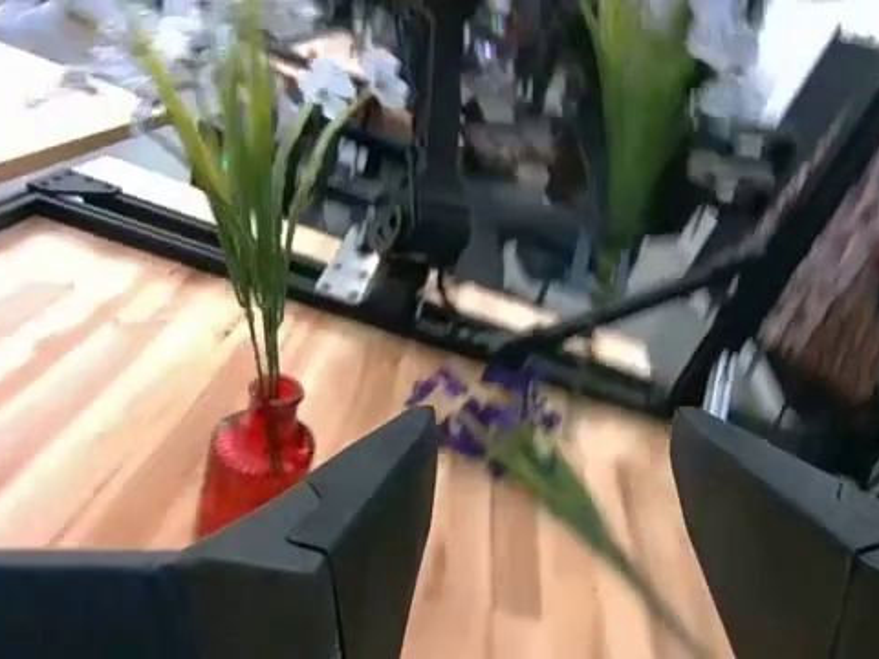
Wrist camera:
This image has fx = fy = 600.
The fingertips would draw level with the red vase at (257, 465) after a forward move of 7.6 inches.
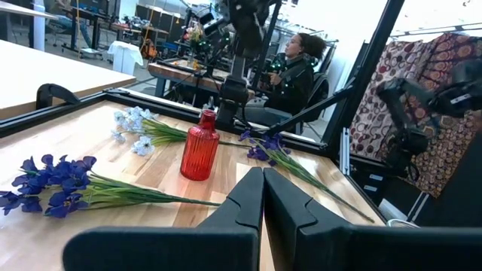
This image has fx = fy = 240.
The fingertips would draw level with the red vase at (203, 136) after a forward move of 12.3 inches.
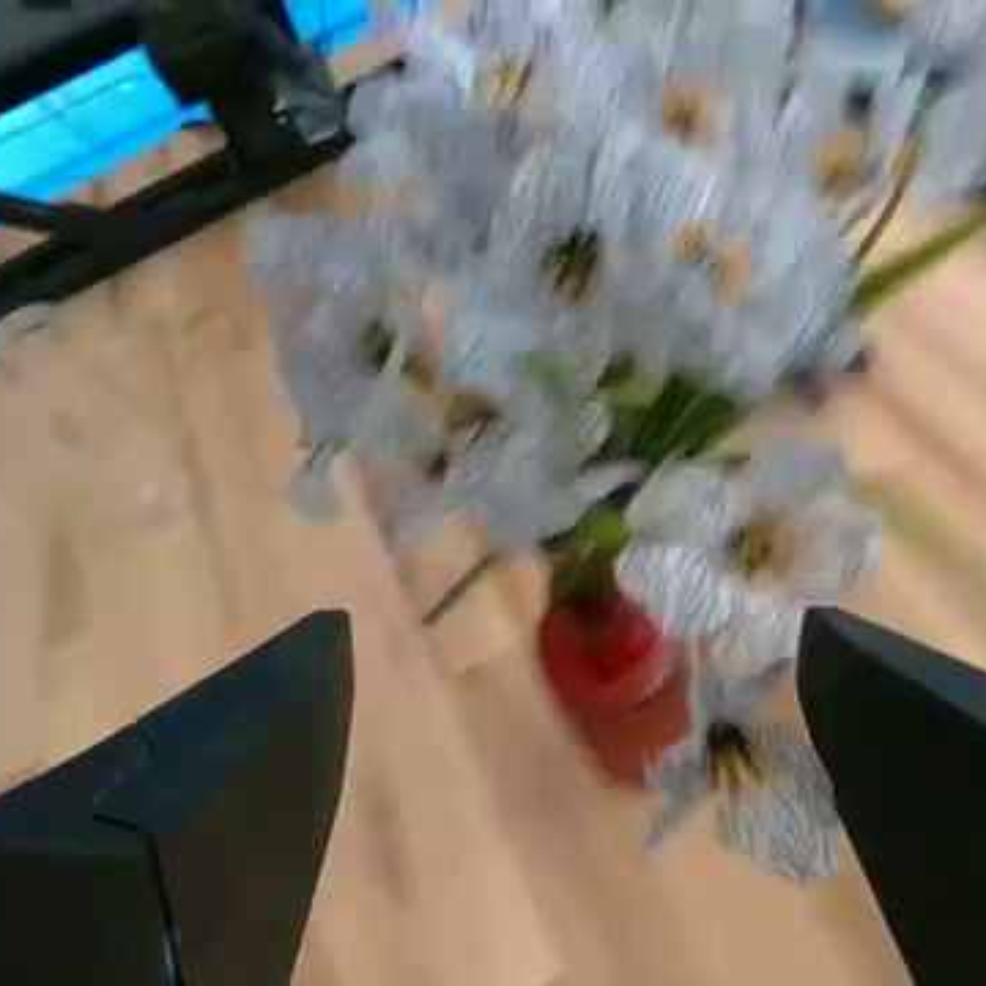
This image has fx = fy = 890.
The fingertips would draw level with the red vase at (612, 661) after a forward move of 7.4 inches.
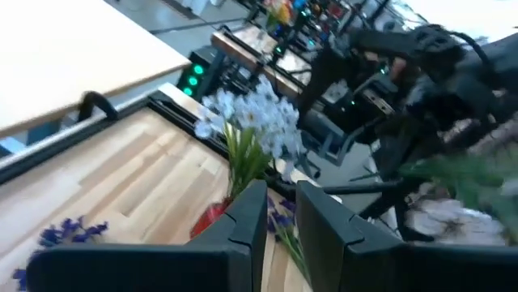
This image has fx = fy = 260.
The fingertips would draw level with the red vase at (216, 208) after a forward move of 13.2 inches.
